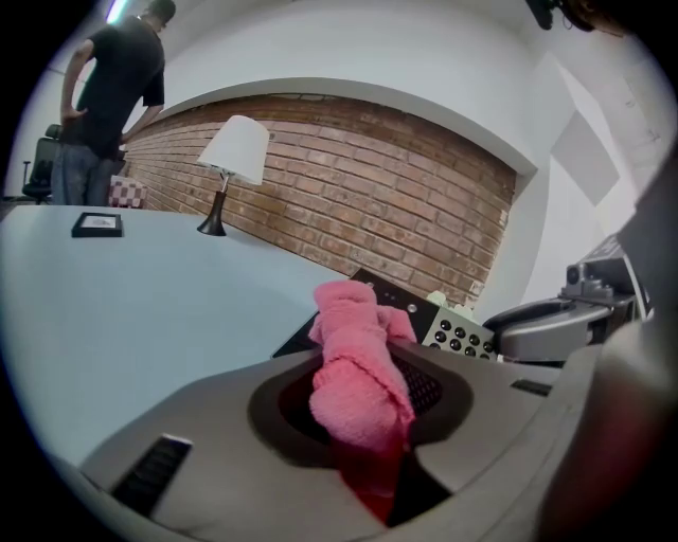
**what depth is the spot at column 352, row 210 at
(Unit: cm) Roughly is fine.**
54cm

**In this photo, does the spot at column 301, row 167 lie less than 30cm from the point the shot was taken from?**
no

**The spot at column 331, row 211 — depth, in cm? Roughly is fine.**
55cm

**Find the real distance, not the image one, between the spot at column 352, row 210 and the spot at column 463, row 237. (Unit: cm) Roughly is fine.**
41cm

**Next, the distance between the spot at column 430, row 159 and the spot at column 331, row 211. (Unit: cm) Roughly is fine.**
42cm

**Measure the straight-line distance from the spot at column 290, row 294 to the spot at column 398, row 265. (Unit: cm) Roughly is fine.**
39cm

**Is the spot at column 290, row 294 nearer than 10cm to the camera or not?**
no

